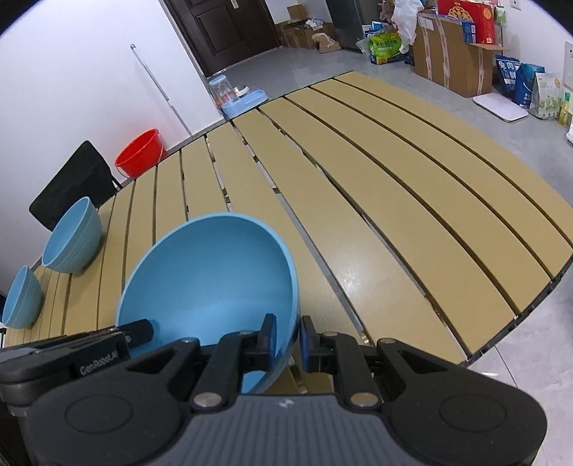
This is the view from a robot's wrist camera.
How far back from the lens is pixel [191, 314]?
192 millimetres

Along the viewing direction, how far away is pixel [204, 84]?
1290 millimetres

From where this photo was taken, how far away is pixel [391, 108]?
340 millimetres

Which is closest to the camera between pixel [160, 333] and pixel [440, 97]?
pixel [160, 333]

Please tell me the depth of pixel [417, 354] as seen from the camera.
79 millimetres

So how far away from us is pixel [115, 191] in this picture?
873 millimetres

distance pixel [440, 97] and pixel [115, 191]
1752 millimetres

